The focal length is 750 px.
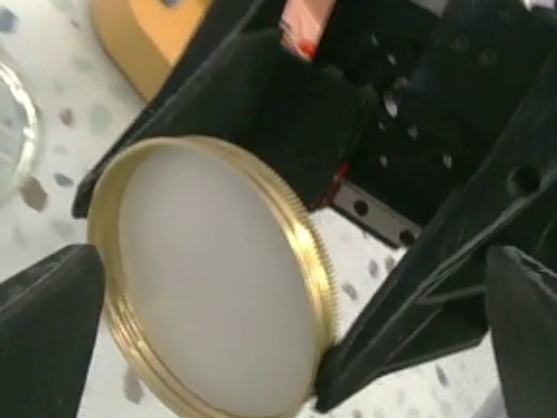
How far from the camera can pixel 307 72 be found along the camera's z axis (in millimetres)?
257

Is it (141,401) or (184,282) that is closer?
(184,282)

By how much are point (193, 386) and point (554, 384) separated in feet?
0.431

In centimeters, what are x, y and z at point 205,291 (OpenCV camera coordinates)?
(-1.9, 2.2, 20.8)

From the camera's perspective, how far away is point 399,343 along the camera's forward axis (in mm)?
210

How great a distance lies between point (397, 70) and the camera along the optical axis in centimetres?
25.1

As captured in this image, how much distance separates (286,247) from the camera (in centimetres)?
18.5

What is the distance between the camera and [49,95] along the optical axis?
0.430 metres

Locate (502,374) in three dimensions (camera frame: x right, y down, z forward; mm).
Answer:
(40, 29, 135)

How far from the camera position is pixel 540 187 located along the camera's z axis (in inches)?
7.68

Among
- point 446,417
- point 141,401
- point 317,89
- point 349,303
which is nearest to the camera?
point 317,89

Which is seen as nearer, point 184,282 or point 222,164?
point 222,164

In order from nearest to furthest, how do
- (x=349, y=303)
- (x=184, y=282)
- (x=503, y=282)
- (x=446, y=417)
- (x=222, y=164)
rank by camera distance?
1. (x=503, y=282)
2. (x=222, y=164)
3. (x=184, y=282)
4. (x=349, y=303)
5. (x=446, y=417)

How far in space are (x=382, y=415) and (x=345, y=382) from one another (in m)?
0.430

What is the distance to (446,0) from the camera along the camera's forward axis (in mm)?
224

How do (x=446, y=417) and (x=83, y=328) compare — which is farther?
(x=446, y=417)

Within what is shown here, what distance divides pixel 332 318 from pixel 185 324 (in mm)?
47

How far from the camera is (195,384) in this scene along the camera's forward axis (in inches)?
8.52

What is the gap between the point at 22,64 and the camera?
422 millimetres

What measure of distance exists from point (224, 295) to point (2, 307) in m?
0.097

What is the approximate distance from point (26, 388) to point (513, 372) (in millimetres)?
76

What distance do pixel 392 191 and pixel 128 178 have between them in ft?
0.316

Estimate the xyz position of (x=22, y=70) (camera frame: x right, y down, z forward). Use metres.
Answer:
(-0.142, -0.077, 0.421)
